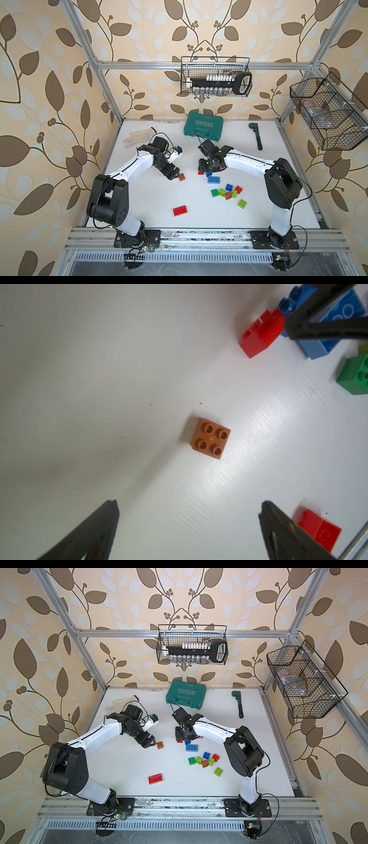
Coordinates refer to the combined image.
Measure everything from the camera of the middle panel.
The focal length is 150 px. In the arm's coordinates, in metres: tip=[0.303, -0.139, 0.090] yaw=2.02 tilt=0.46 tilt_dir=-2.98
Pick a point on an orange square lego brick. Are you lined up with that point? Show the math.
Orange square lego brick: at (210, 439)
Where the gripper would land: (179, 468)
Gap right in the picture ≈ 0.031 m
Gap up in the picture ≈ 0.032 m
Picture right, in the arm's axes = (cos(yaw), sin(yaw)) = (cos(2.02), sin(2.02)) = (-0.434, 0.901)
Picture up, in the arm's axes = (-sin(yaw), cos(yaw)) = (-0.901, -0.434)
Move = gap right × picture right + gap up × picture up = 0.031 × (-0.434, 0.901) + 0.032 × (-0.901, -0.434) = (-0.042, 0.014) m
Target = tip + move = (0.303, -0.139) + (-0.042, 0.014) = (0.261, -0.125) m
Distance to move = √((-0.042)² + 0.014²) = 0.044 m
Lined up (within 0.02 m)? 0.044 ≥ 0.02, so no
